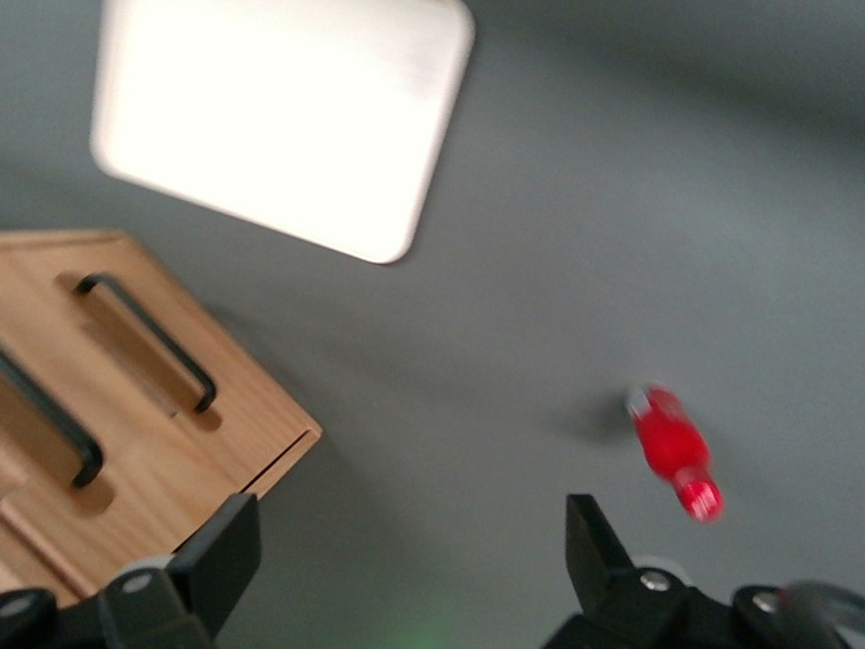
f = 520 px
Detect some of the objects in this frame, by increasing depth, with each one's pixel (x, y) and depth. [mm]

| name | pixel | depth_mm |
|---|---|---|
| red plastic bottle | [675, 449] | 429 |
| wooden drawer box | [129, 415] | 435 |
| white rectangular board | [322, 122] | 547 |

